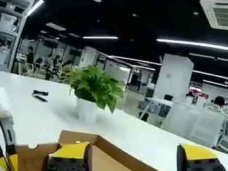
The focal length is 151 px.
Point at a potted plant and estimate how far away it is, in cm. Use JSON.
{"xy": [96, 90], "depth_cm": 81.6}
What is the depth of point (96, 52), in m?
5.129
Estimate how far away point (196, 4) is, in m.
2.269
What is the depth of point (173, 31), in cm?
358.9
